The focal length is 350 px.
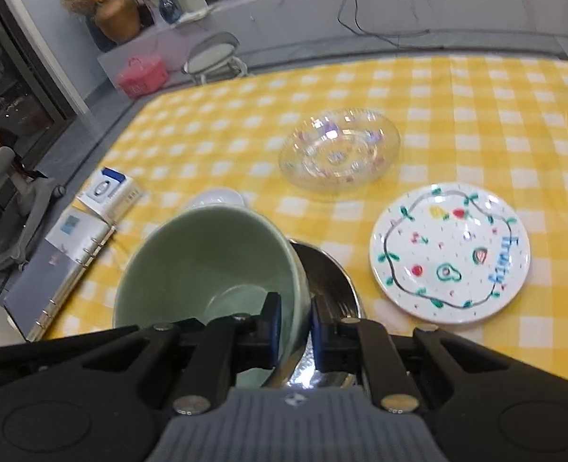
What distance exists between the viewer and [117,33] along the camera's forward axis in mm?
1903

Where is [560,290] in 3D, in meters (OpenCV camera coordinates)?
(0.230, 0.053, 0.227)

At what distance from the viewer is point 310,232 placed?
0.356 metres

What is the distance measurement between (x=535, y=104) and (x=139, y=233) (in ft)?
1.836

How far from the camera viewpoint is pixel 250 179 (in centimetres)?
43.7

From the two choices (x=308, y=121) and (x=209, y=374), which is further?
(x=308, y=121)

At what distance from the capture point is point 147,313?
15.2cm

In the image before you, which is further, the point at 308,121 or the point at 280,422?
the point at 308,121

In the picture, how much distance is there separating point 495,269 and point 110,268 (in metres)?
0.436

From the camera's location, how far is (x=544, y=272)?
0.798ft

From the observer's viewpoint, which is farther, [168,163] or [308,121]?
[168,163]

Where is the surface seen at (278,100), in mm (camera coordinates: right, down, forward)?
(-10, -208, 542)

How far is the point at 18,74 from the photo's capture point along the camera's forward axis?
1869mm

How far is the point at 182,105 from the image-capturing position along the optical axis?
25.97 inches

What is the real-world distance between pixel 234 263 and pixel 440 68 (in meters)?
0.479

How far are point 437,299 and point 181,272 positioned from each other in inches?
7.90

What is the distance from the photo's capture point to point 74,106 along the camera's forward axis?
7.192ft

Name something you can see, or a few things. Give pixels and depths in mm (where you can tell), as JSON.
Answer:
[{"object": "clear glass dish", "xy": [339, 152]}, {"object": "painted plate", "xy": [449, 260], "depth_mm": 279}]
